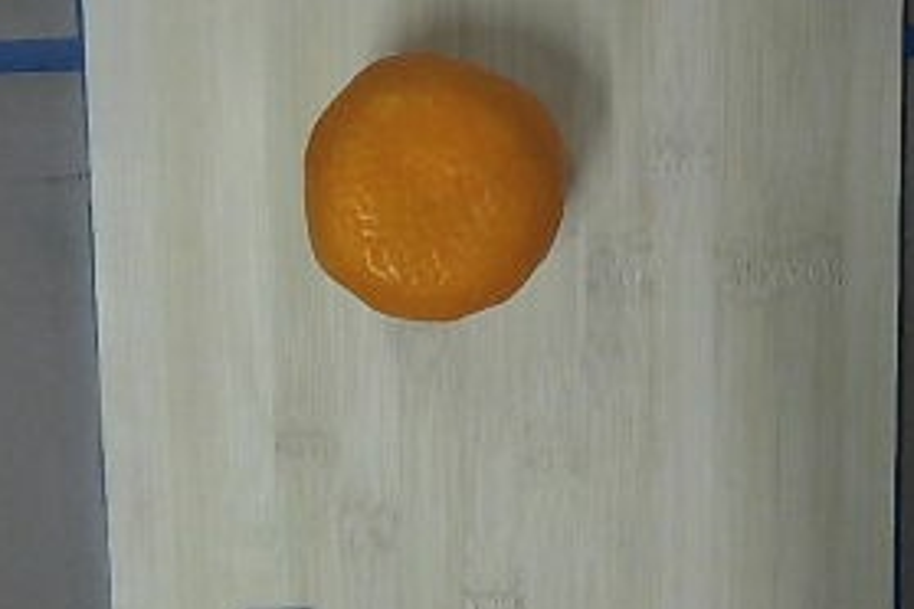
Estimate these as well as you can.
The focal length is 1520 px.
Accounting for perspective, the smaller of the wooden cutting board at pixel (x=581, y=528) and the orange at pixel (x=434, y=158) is the orange.
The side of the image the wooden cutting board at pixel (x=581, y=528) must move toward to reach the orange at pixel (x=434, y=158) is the left.
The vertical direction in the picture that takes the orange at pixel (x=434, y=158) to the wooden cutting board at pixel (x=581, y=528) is down.
